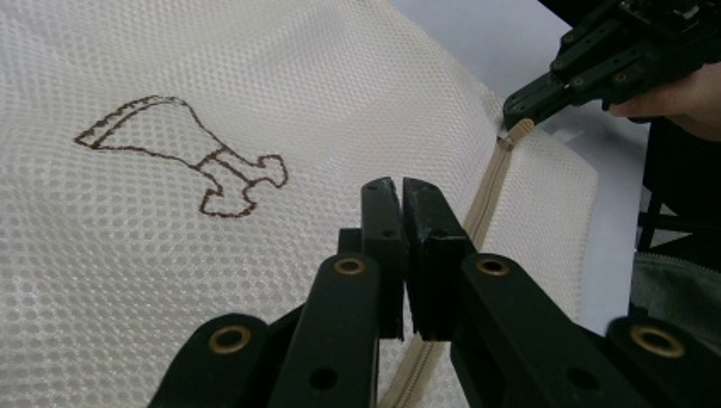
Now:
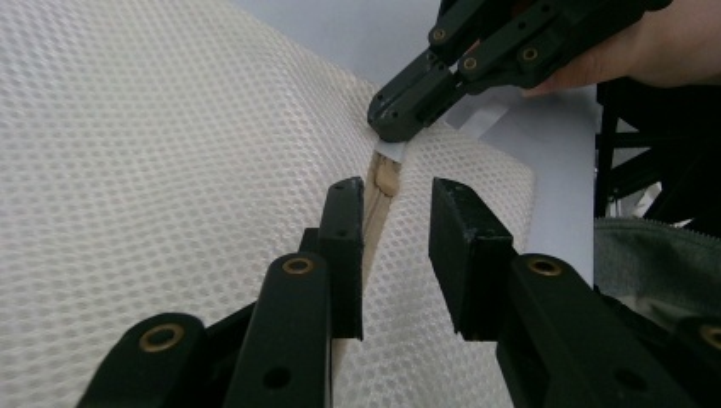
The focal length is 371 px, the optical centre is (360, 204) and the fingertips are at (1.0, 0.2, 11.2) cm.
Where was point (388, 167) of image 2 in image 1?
[506, 148]
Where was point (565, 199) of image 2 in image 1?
[616, 213]
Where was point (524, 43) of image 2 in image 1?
[617, 71]
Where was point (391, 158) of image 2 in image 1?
[508, 142]
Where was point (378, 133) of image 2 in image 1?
[502, 123]
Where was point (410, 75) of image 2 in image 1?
[536, 86]
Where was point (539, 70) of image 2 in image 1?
[626, 90]
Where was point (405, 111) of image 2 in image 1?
[530, 106]
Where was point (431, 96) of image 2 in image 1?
[549, 99]
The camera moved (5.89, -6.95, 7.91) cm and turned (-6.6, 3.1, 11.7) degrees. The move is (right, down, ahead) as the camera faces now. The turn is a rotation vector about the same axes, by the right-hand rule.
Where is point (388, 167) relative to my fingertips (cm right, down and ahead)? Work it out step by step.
Same point in image 1: (506, 148)
Lens distortion: small
Corrected for the turn = (506, 148) rotated by (6.6, -3.1, -11.7) degrees = (468, 78)
Shift in y = 78 - 167 = -89 px
Pixels from centre = 78 - 204 = -126 px
Depth = (focal length * move down - pixels from centre * move ahead) / shift = (371 * (-6.95) - (-126) * 7.91) / (-89) = (-2578.45 - (-996.66)) / (-89) = -1581.79 / (-89) = 17.8 cm
Right of the camera = (x - centre x) * depth / focal length = (388 - 360) * 17.8 / 371 = 1.3 cm
Down from the camera = (y - centre y) * depth / focal length = (167 - 204) * 17.8 / 371 = -1.8 cm
Offset = (right, down, depth) - fingertips = (1.3, -1.8, 17.8) - (1.0, 0.2, 11.2) = (0.3, -2.0, 6.6) cm
Would closing now pinch that exact spot? no
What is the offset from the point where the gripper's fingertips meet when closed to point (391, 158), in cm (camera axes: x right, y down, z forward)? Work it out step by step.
Same point in image 1: (508, 142)
Lens distortion: small
Corrected for the turn = (508, 142) rotated by (6.6, -3.1, -11.7) degrees = (469, 72)
Shift in y = 72 - 158 = -86 px
Pixels from centre = 72 - 204 = -132 px
Depth = (focal length * move down - pixels from centre * move ahead) / shift = (371 * (-6.95) - (-132) * 7.91) / (-86) = (-2578.45 - (-1044.12)) / (-86) = -1534.33 / (-86) = 17.8 cm
Right of the camera = (x - centre x) * depth / focal length = (391 - 360) * 17.8 / 371 = 1.5 cm
Down from the camera = (y - centre y) * depth / focal length = (158 - 204) * 17.8 / 371 = -2.2 cm
Offset = (right, down, depth) - fingertips = (1.5, -2.2, 17.8) - (1.0, 0.2, 11.2) = (0.5, -2.4, 6.6) cm
Would closing now pinch that exact spot? no
